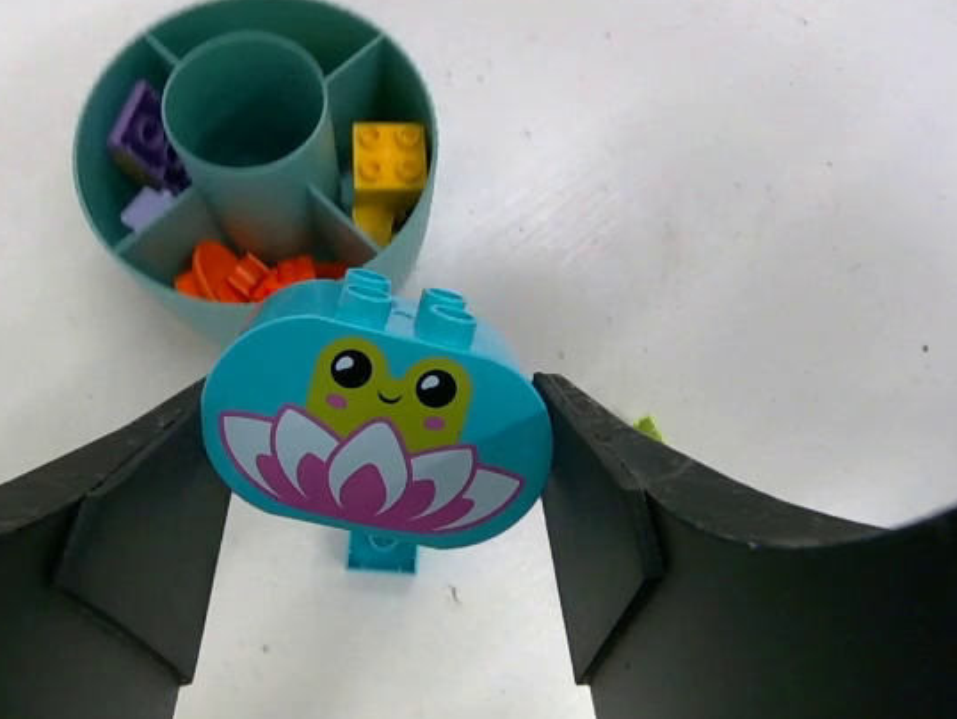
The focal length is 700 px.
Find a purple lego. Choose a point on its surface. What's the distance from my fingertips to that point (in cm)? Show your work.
Where the fingertips would meet: at (383, 388), depth ≈ 14.9 cm
Purple lego: at (139, 143), depth ≈ 30.2 cm
Ahead = object depth - fingertip depth = 30.2 - 14.9 = 15.3 cm
Right of the fingertips ≈ -11.2 cm
Down from the fingertips ≈ -9.0 cm
Distance = sqrt(ahead^2 + right^2 + down^2) = sqrt(15.3^2 + (-11.2)^2 + (-9.0)^2) = 21.0 cm
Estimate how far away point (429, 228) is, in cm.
37.6
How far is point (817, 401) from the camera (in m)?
0.351
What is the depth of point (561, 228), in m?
0.378
